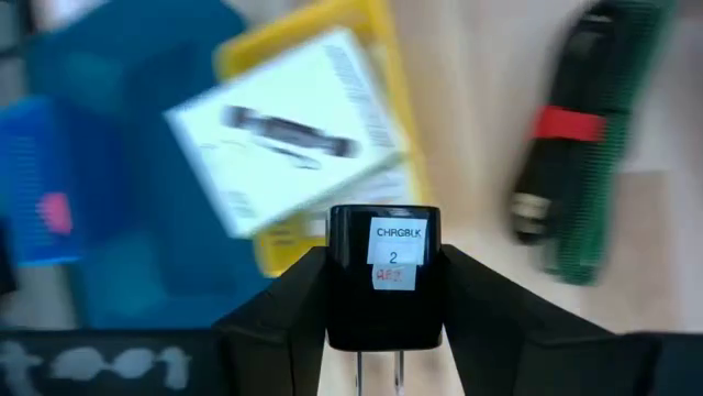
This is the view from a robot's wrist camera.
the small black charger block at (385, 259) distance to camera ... 9 cm
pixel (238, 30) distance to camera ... 28 cm
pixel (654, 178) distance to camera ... 19 cm
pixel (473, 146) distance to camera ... 22 cm
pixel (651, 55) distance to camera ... 17 cm
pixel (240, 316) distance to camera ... 6 cm
